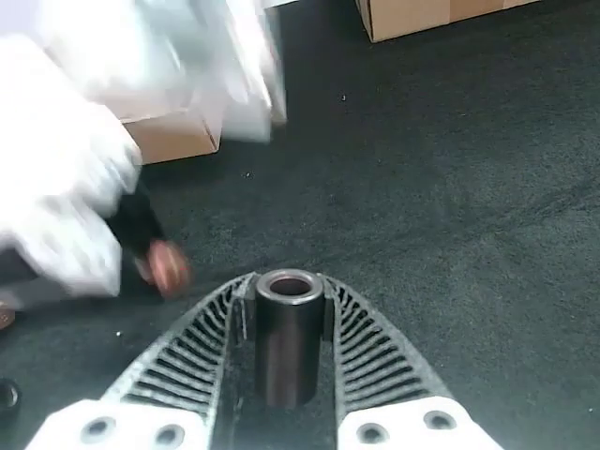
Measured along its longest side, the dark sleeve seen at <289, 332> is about 4.2 cm.
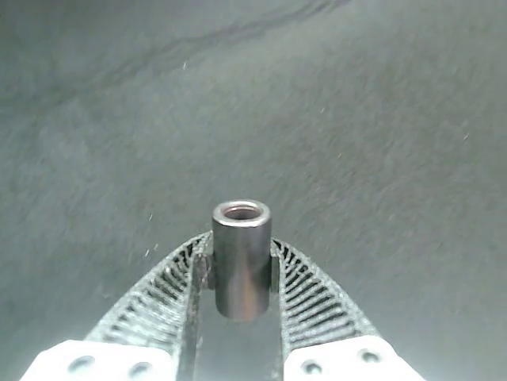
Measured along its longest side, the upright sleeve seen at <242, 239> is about 4.1 cm.
